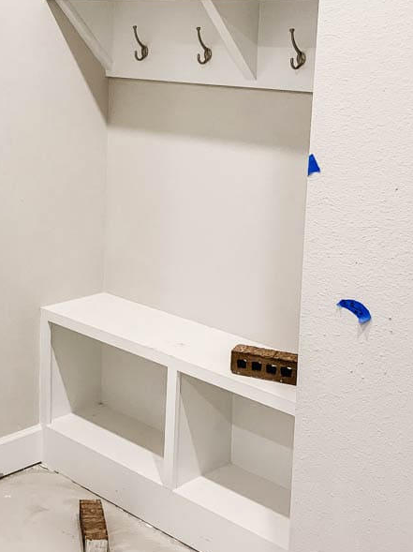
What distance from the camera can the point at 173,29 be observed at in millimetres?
2745

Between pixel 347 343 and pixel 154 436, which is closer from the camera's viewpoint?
pixel 347 343

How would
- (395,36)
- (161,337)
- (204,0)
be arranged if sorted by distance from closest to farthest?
(395,36) → (204,0) → (161,337)

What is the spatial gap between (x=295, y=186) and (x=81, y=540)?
118cm

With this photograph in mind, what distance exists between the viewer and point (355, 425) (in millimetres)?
1978

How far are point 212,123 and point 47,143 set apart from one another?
21.7 inches

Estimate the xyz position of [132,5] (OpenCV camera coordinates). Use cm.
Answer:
(-23, -87, 285)

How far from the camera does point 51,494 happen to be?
9.60ft

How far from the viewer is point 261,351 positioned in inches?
99.5

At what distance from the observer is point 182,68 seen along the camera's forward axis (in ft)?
9.02

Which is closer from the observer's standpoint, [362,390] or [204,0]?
[362,390]

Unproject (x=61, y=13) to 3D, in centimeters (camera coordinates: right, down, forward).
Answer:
(-46, -84, 280)

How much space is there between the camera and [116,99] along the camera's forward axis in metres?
3.03

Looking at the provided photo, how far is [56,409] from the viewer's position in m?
3.11

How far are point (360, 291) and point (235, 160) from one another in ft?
2.91

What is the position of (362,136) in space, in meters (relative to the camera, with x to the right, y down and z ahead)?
(0.31, -0.28, 1.85)

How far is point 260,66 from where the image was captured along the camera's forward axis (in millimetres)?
2550

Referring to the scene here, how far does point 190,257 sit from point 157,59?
63 cm

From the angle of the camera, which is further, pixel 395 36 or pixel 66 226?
pixel 66 226

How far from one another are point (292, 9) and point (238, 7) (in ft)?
0.49

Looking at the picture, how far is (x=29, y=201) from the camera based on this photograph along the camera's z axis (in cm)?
287

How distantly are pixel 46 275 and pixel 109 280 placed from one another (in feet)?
0.89

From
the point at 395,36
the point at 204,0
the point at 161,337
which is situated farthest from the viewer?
the point at 161,337
